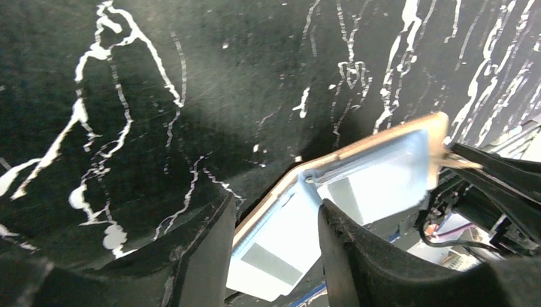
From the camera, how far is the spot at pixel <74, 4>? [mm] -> around 85 mm
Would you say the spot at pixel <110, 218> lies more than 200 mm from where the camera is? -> no
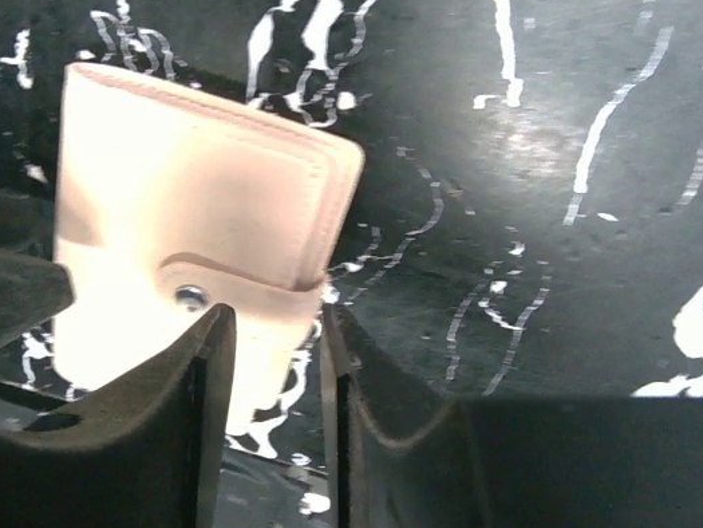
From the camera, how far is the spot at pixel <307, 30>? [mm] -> around 145 mm
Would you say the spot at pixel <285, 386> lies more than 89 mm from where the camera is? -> yes
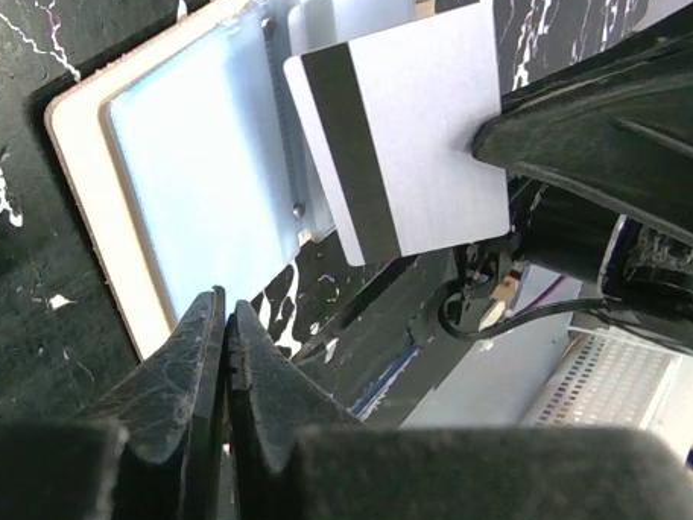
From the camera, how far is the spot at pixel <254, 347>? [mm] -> around 110 mm
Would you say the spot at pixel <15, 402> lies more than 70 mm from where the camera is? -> yes
